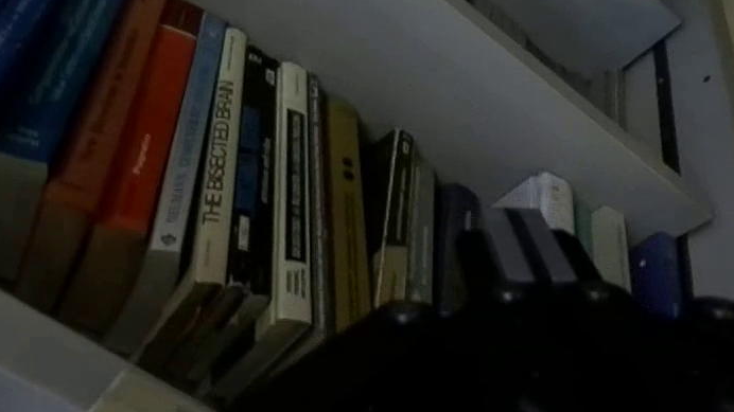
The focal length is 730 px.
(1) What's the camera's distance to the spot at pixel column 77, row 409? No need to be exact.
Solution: 25 cm
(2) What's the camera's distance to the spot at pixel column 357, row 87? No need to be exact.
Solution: 61 cm
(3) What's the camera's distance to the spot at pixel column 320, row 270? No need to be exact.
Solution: 51 cm
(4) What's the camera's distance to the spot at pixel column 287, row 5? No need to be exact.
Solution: 57 cm
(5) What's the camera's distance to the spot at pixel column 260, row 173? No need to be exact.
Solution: 53 cm
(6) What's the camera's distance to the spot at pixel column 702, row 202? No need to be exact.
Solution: 62 cm
